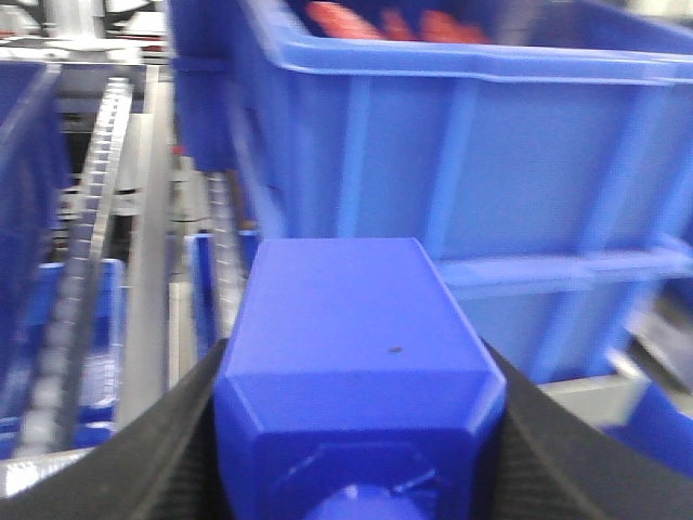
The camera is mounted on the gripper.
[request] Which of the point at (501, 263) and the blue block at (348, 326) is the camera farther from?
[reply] The point at (501, 263), I'd say.
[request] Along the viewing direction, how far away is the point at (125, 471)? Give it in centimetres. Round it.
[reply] That's 7 centimetres.
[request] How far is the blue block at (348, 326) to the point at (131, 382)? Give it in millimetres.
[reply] Estimated: 425 millimetres.
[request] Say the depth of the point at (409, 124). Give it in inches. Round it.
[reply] The camera is 13 inches from the point at (409, 124).
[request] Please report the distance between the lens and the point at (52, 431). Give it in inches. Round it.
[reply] It's roughly 16 inches from the lens.
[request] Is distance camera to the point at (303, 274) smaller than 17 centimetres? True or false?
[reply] true
